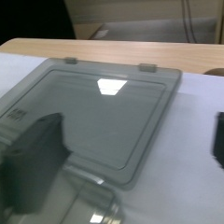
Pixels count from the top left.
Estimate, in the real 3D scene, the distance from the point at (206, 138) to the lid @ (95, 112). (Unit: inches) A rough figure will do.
roughly 5 inches
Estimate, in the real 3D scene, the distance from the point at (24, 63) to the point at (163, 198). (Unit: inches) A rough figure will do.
roughly 13 inches
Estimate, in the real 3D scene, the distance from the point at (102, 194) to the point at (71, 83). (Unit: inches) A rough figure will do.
roughly 7 inches
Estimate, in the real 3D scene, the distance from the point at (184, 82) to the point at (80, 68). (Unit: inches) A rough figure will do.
roughly 6 inches
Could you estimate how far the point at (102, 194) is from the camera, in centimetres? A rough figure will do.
Estimated at 17 centimetres.
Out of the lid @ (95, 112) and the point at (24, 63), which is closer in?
That would be the lid @ (95, 112).
